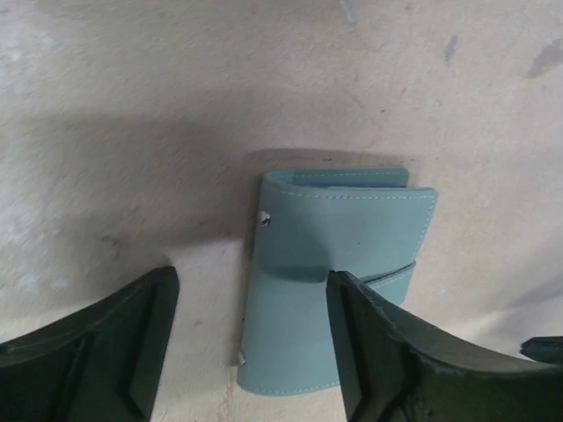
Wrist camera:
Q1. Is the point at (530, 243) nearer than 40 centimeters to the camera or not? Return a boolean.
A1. true

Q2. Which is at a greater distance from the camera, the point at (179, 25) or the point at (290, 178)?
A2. point at (290, 178)

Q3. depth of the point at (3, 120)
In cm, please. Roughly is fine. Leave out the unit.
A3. 11

